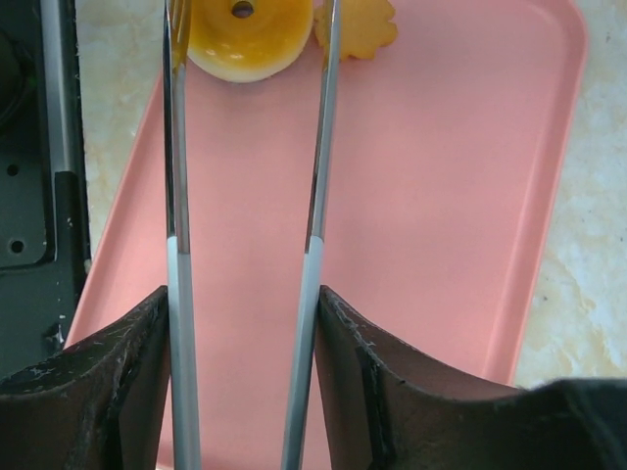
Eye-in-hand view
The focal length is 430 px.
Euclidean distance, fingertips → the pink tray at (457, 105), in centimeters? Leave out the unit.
17.3
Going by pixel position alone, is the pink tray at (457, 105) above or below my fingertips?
Above.
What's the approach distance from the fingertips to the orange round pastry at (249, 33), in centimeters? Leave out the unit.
12.7
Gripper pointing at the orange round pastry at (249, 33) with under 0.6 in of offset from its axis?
No.
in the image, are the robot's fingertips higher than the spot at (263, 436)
Yes.
